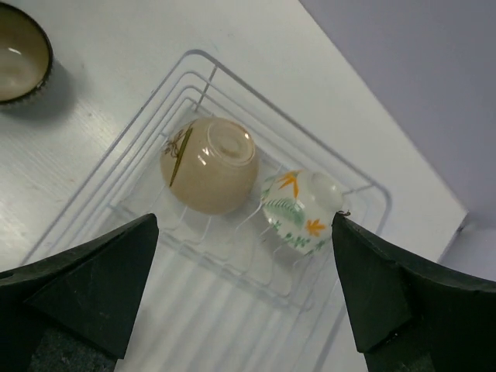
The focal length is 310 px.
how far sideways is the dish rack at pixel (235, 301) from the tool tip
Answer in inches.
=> Approximately 0.8 inches to the left.
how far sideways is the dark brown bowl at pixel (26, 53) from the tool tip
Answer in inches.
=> Approximately 10.5 inches to the left.
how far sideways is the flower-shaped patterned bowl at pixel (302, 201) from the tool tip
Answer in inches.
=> Approximately 2.4 inches to the right.
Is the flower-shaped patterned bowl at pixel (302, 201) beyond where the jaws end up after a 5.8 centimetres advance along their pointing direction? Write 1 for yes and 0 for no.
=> 1
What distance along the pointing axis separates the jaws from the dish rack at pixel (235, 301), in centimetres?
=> 6.2 centimetres from the fingertips.
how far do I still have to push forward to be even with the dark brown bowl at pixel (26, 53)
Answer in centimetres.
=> Close to 26.4 centimetres.
